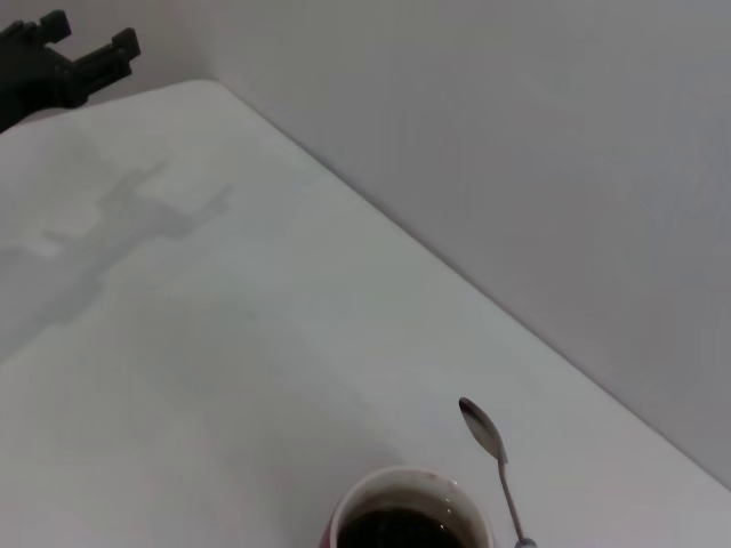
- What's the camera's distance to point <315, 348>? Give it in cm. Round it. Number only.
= 52
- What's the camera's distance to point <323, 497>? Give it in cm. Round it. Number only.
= 43
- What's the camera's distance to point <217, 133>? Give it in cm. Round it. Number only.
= 72
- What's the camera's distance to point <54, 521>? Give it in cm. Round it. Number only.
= 41
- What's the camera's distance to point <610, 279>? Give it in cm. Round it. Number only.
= 46
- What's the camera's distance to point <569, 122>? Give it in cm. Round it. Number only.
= 43
